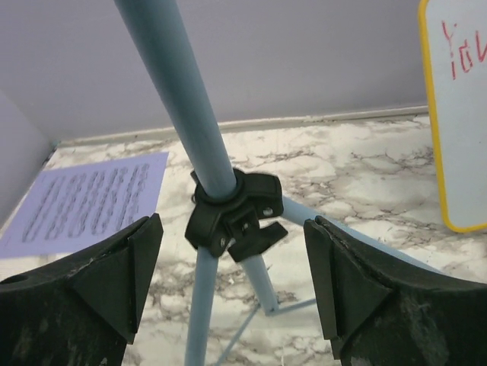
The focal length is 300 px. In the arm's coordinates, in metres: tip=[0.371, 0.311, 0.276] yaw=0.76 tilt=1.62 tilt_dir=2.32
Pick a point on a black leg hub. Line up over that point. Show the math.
Black leg hub: pixel (232, 213)
Going straight down, the gripper lands at: (243, 245)
Error right in the image ~ -0.004 m
Error up in the image ~ 0.013 m
Image right, in the arm's axes = (cos(yaw), sin(yaw)) = (cos(0.76), sin(0.76)) = (0.725, 0.689)
Image up, in the arm's axes = (-sin(yaw), cos(yaw)) = (-0.689, 0.725)
Move = error right * image right + error up * image up = -0.004 * (0.725, 0.689) + 0.013 * (-0.689, 0.725) = (-0.012, 0.007) m
Goal = tip + move = (0.371, 0.311) + (-0.012, 0.007) = (0.359, 0.318) m
Distance to move = sqrt((-0.012)**2 + 0.007**2) = 0.014 m
Lined up already (within 0.02 m)? 0.014 < 0.02, so yes
